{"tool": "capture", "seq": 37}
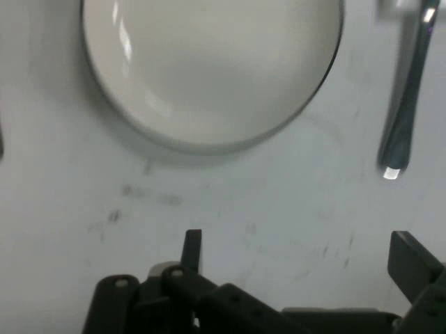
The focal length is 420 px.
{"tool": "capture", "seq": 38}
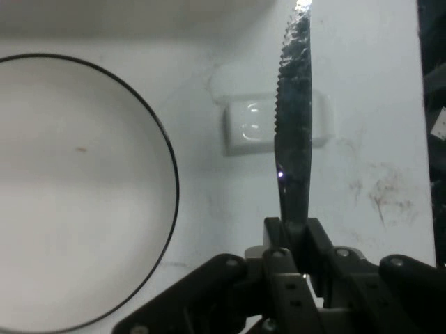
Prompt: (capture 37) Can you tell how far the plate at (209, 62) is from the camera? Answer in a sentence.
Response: It's roughly 31.7 cm from the lens.

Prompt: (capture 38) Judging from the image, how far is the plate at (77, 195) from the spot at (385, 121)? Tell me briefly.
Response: Roughly 22.4 cm in a straight line.

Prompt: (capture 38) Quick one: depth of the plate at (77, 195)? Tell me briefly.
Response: Close to 29.2 cm.

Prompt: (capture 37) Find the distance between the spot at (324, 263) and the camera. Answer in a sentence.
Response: The camera is 32.7 cm from the spot at (324, 263).

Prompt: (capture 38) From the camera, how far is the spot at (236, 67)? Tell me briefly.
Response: 30.4 cm, roughly.

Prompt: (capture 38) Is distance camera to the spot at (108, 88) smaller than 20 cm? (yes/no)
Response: No

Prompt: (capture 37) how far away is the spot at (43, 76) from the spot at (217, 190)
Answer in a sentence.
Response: It's about 15.6 cm.

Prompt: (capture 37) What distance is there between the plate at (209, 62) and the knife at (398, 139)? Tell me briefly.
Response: About 15.4 cm, straight-line.

